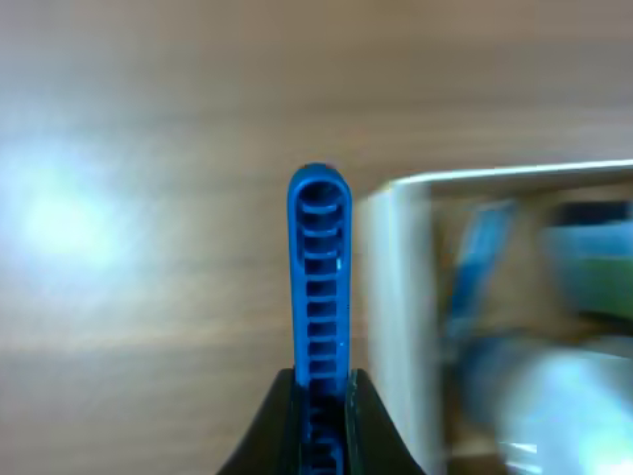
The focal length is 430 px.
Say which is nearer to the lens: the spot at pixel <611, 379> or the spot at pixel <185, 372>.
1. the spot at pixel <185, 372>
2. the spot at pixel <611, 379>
2
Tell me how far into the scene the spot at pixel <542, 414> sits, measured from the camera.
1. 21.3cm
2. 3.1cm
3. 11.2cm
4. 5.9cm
1
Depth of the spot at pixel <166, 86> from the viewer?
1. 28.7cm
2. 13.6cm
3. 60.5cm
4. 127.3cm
1
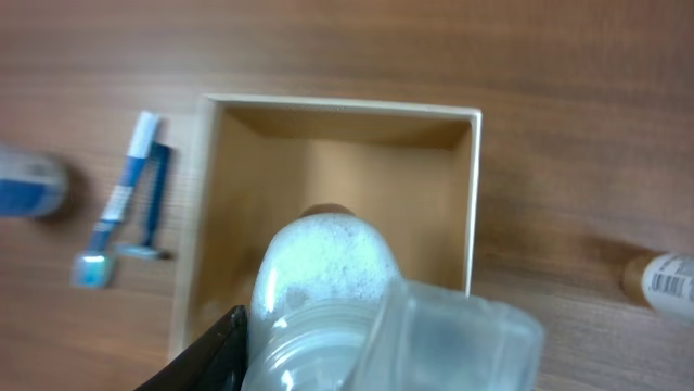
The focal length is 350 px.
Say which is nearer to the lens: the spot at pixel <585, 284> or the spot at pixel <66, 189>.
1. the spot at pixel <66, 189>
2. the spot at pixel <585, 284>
2
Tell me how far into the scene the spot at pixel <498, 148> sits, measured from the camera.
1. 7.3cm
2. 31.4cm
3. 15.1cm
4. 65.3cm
2
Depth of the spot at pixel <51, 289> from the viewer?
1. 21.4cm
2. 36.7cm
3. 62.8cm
2
